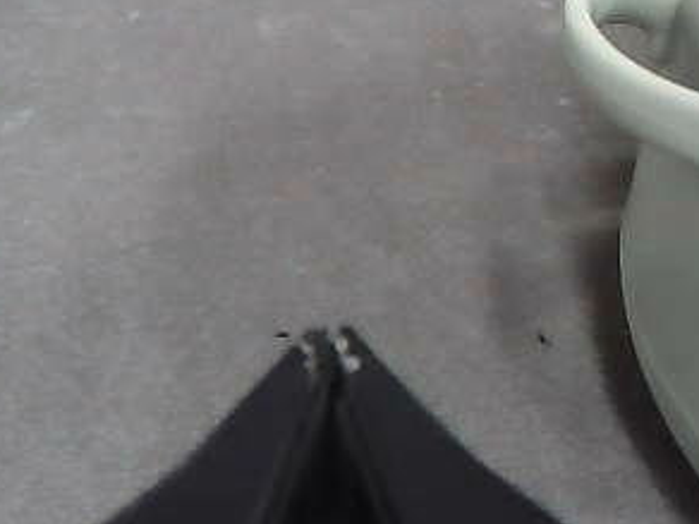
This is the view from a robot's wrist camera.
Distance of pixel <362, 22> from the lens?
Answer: Around 18.2 inches.
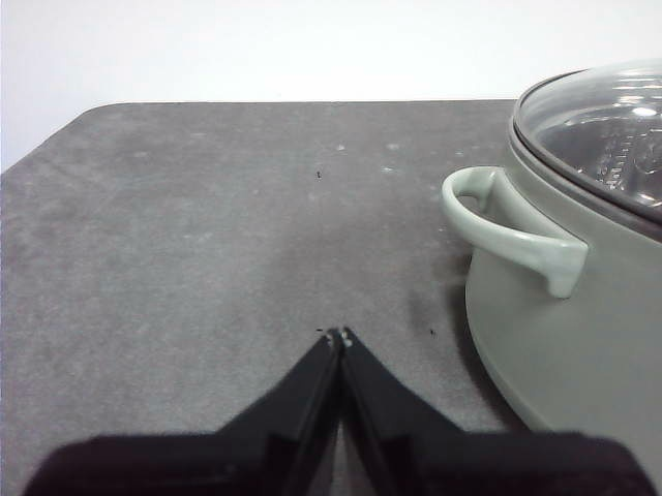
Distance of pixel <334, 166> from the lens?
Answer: Around 20.8 inches.
